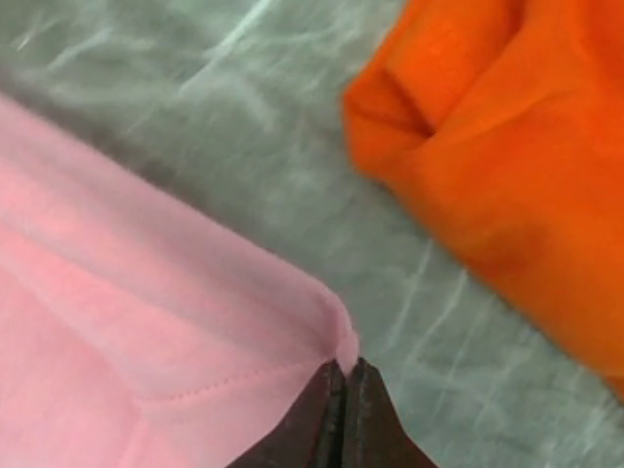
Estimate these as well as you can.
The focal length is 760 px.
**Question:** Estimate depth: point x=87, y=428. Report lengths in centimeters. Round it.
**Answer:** Estimated at 18 centimeters.

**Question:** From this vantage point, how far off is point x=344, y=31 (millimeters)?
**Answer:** Around 190 millimeters.

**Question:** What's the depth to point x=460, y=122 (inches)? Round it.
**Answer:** 7 inches.

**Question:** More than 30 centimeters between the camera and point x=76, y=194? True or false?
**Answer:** False

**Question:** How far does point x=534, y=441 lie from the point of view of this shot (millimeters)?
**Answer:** Roughly 248 millimeters.

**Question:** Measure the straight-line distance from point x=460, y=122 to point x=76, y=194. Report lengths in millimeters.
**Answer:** Roughly 84 millimeters.

